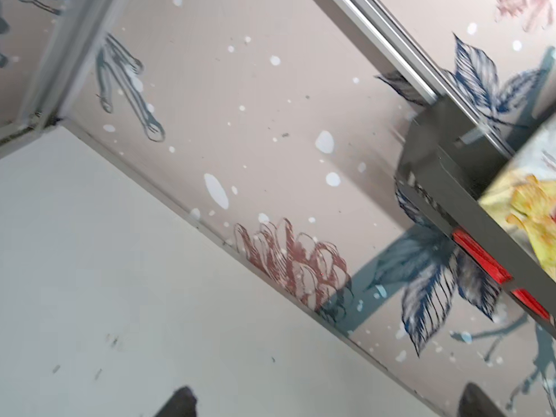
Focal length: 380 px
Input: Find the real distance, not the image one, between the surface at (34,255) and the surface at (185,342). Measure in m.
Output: About 0.20 metres.
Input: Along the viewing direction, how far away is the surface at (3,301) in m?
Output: About 0.43 metres.
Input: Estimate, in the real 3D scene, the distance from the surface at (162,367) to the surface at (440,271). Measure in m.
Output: About 0.46 metres.
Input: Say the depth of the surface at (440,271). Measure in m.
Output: About 0.65 metres.
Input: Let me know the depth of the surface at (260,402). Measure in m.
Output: About 0.54 metres.
